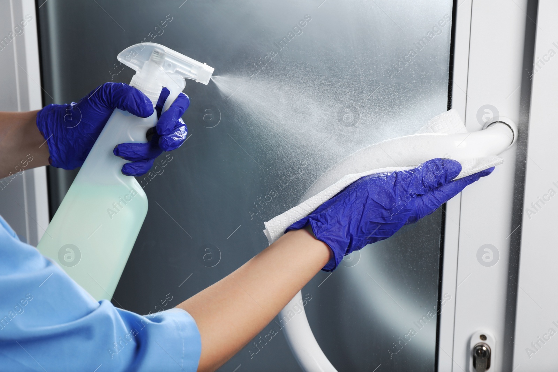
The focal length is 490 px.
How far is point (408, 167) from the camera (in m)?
0.503
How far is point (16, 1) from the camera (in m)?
0.659
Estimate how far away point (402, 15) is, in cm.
54.7
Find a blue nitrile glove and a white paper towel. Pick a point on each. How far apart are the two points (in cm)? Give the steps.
Blue nitrile glove: pixel (384, 205), depth ~ 47.7 cm
White paper towel: pixel (327, 193), depth ~ 48.8 cm
Difference across the image ~ 5.5 cm
Depth difference = 48.8 - 47.7 = 1.1 cm
Distance = sqrt(difference across the image**2 + depth difference**2) = sqrt(5.5**2 + 1.1**2) = 5.6 cm
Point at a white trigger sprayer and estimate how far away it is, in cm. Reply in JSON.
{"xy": [104, 185], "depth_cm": 51.4}
